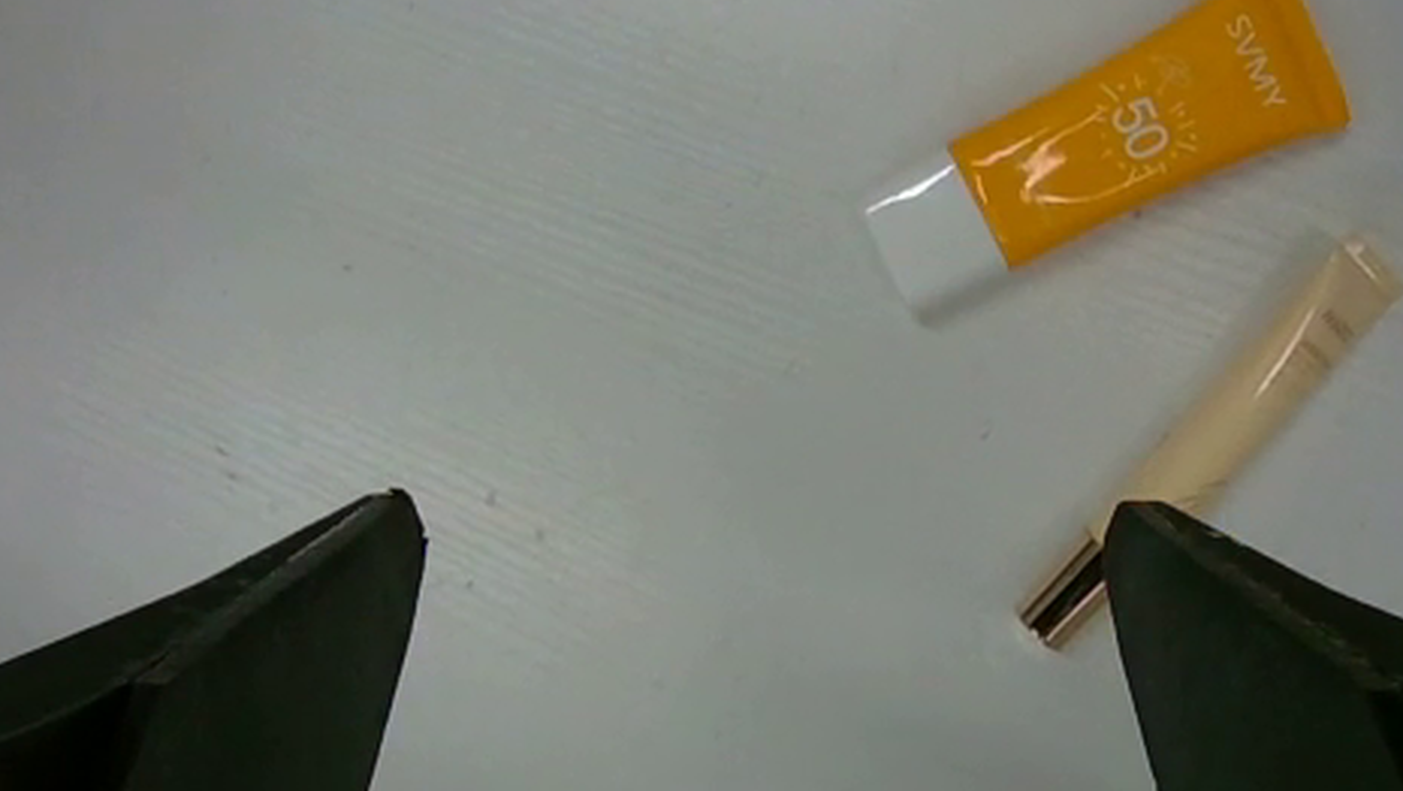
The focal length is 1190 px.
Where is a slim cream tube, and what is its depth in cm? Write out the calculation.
Position in the image: (1353, 288)
Opposite edges: (1039, 634), (1379, 258)
Apparent size = sqrt((1379 - 1039)^2 + (634 - 258)^2) = 507 px
Physical size ≈ 12.4 cm
Depth = focal length * physical size / apparent size = 1190 * 12.4 / 507 = 29.1 cm
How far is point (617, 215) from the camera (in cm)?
31.8
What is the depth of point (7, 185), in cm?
34.5
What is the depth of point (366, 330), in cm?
33.3
